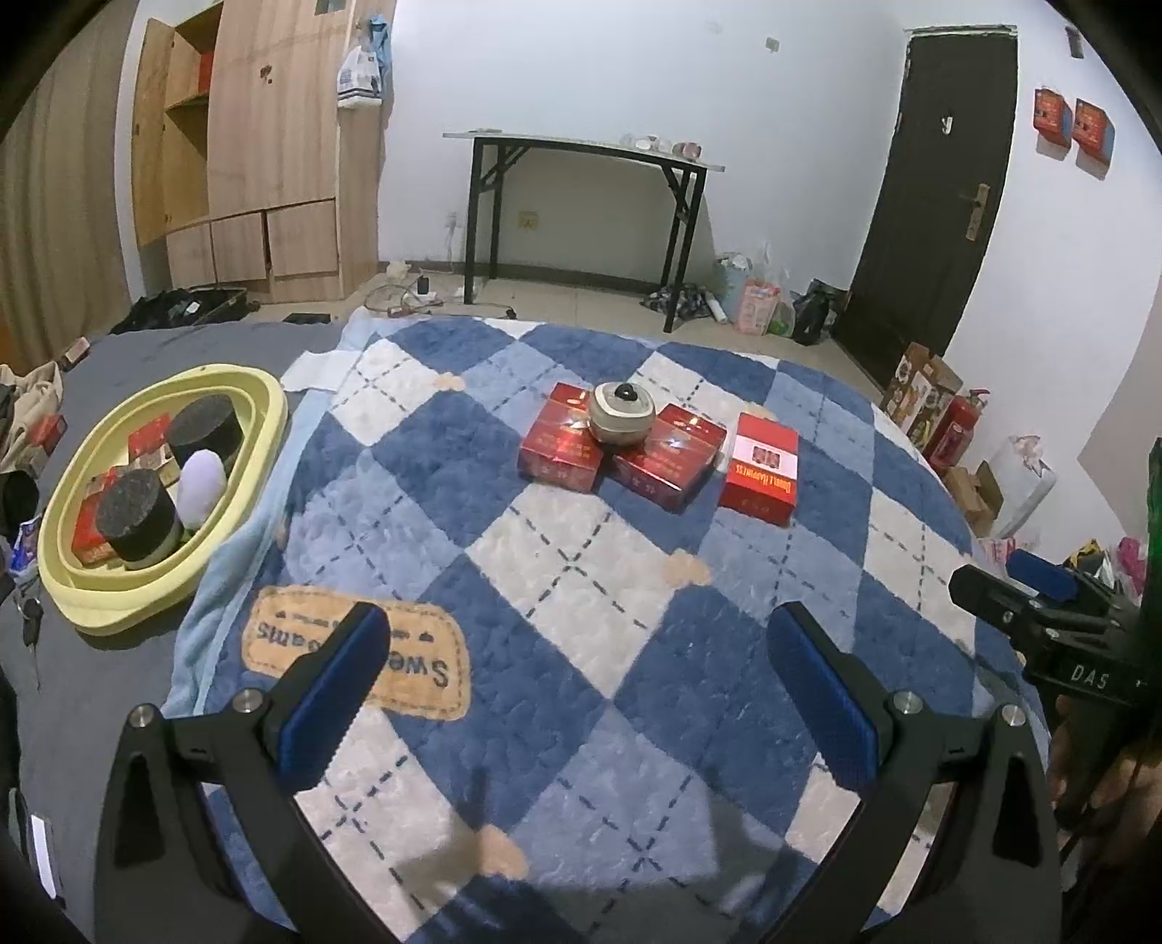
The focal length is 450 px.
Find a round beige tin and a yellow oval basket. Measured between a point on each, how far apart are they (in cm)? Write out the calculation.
Round beige tin: pixel (621, 414), depth ≈ 28.2 cm
Yellow oval basket: pixel (269, 407), depth ≈ 28.5 cm
Gap in the image plane ≈ 26.9 cm
Depth gap = 28.5 − 28.2 = 0.3 cm
Total distance = √(gap in the image plane² + depth gap²) = √(26.9² + 0.3²) = 26.9 cm
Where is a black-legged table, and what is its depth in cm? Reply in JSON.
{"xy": [581, 145], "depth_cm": 120.3}
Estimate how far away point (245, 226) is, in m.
1.255
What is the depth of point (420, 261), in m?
1.853
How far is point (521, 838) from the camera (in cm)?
14.7
